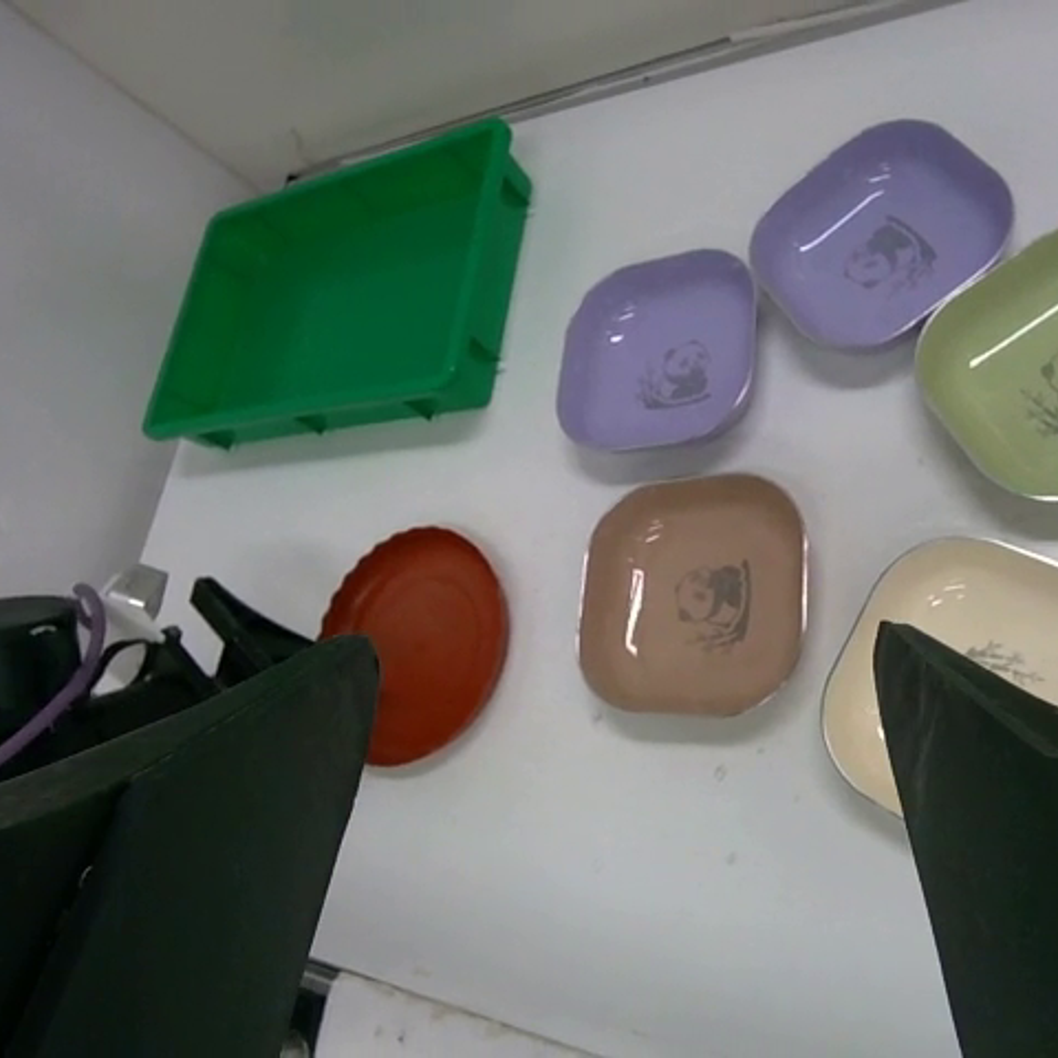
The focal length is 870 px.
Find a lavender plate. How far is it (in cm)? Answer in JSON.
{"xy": [902, 219], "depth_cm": 55.6}
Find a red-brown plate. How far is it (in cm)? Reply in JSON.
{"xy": [426, 596], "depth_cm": 63.9}
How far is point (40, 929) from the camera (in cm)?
6.9
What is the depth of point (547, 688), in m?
0.565
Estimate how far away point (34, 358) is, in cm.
79.2
